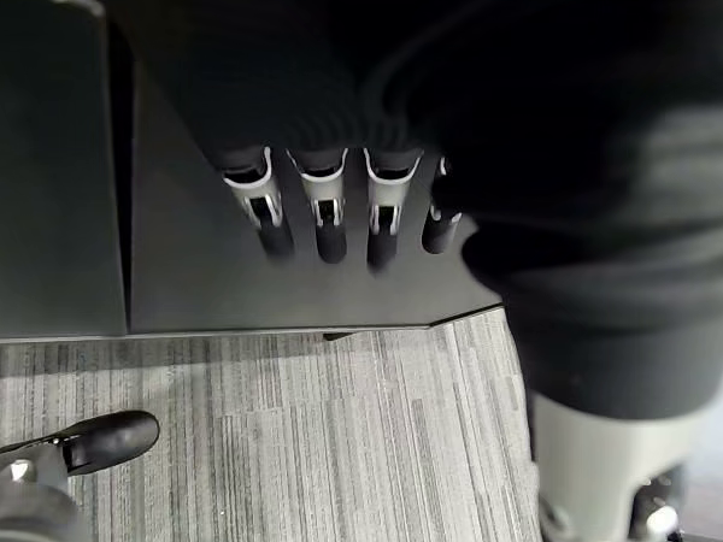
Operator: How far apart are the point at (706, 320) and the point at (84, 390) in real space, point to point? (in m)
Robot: 0.638 metres
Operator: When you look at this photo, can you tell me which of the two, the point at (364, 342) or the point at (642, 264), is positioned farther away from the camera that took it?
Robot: the point at (364, 342)
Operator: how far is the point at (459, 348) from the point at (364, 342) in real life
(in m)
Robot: 0.264 metres
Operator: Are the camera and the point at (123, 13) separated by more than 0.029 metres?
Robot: yep
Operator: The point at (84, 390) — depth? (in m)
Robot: 0.507 metres
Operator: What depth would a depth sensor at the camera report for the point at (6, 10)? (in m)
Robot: 0.104 metres
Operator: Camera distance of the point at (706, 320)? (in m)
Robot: 0.062 metres
